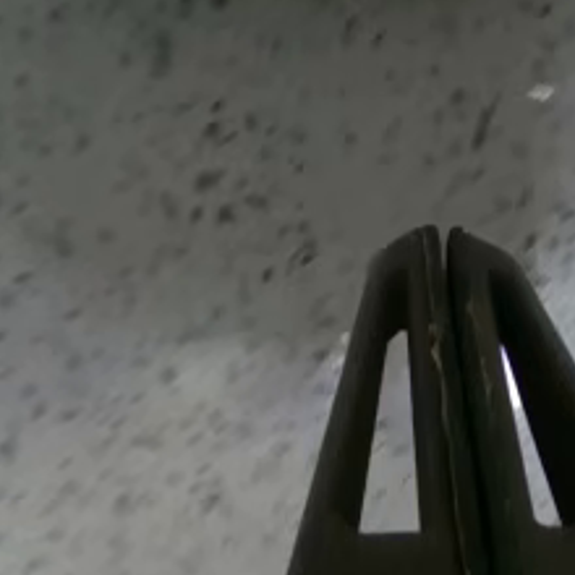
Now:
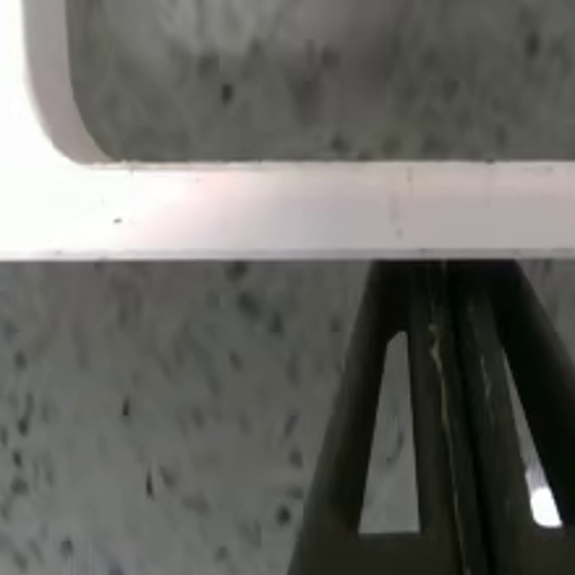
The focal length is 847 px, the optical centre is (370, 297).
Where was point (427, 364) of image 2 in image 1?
on the gripper
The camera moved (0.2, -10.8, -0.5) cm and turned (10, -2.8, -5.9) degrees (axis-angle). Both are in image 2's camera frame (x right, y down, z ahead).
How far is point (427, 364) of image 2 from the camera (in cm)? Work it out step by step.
In image 1: it moves with the camera, so can't triangulate
Depth by eye: about 10.1 cm
